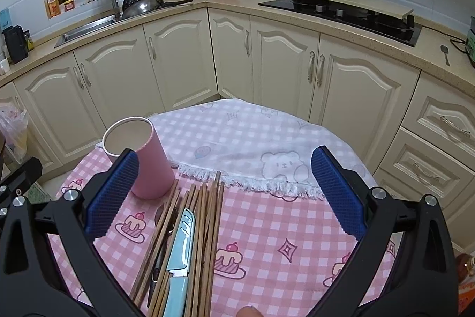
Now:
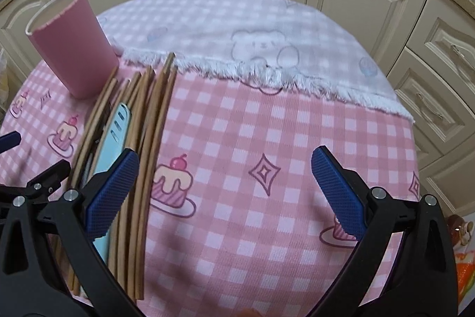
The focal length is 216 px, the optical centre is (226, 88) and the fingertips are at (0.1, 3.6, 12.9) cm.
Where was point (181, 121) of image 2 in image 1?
[231, 221]
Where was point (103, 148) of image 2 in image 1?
[175, 239]
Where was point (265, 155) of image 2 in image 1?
[288, 239]
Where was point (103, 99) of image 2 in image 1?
[171, 205]
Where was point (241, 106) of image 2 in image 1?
[271, 210]
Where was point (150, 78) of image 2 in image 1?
[205, 191]
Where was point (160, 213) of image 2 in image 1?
[221, 278]
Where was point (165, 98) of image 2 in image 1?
[218, 206]
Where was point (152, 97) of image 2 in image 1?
[209, 205]
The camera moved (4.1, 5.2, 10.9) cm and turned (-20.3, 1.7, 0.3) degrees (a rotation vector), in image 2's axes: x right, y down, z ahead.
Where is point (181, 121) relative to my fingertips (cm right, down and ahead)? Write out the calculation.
Same point in image 1: (231, 221)
Lens distortion: large, but it has little effect on this depth
Corrected for the turn = (231, 221) rotated by (20.3, -1.7, -0.3) degrees = (225, 131)
Parallax in x = 225 - 181 = 44 px
Pixels from centre = 225 - 226 = -1 px
Depth = (focal length * move right - pixels from centre * move ahead) / parallax = (216 * 4.1 - (-1) * 10.9) / 44 = (885.6 - (-10.9)) / 44 = 896.5 / 44 = 20.4 cm
Right of the camera ≈ -4.3 cm
Down from the camera ≈ 3.3 cm
From the fingertips = (right, down, depth) - fingertips = (-4.3, 3.3, 20.4) - (0.1, 3.6, 12.9) = (-4.4, -0.3, 7.5) cm
If I closed now, would that point be between the fingertips? no
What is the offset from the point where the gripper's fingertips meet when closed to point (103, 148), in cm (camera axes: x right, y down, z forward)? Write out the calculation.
Same point in image 1: (175, 239)
Lens distortion: too large to triangulate
Depth ≈ 17.3 cm
Right of the camera ≈ -11.5 cm
Down from the camera ≈ 5.7 cm
From the fingertips = (right, down, depth) - fingertips = (-11.5, 5.7, 17.3) - (0.1, 3.6, 12.9) = (-11.6, 2.1, 4.4) cm
If I closed now, would that point be between the fingertips? no
